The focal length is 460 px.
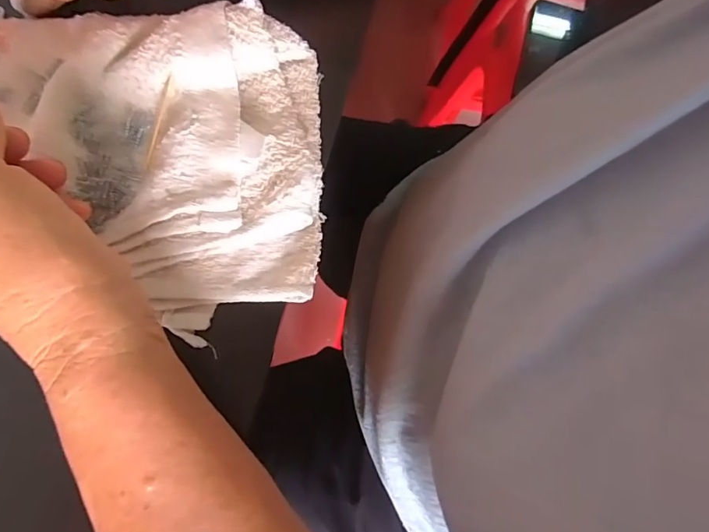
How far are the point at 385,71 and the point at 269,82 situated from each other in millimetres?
1025

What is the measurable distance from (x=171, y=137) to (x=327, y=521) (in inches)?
12.35

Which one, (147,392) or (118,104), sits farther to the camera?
(118,104)

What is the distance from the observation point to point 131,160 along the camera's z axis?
0.236 m

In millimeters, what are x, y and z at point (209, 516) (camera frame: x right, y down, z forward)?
(-53, 90, 163)

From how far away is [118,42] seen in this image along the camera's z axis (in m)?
0.244

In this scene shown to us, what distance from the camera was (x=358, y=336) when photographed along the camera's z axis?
38.2cm

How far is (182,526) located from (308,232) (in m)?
0.146

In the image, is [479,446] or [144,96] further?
[144,96]

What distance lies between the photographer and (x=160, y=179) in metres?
0.226

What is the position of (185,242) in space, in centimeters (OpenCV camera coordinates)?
(-8.6, -1.2, 22.6)

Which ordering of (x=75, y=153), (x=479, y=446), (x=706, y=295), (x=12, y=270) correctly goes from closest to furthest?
(x=12, y=270) < (x=706, y=295) < (x=479, y=446) < (x=75, y=153)

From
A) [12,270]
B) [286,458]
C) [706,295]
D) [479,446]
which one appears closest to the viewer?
[12,270]

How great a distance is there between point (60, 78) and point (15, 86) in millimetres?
28

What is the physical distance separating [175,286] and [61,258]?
0.244ft

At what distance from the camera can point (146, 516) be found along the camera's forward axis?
15.5 cm

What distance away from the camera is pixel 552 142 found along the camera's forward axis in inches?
8.33

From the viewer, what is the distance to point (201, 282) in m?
0.229

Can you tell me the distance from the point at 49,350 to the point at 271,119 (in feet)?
0.532

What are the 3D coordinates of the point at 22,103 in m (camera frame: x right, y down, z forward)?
(-0.183, -0.090, 0.234)

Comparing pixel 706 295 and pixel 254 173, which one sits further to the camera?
pixel 254 173

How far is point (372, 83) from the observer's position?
1208 millimetres

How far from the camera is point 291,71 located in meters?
0.270
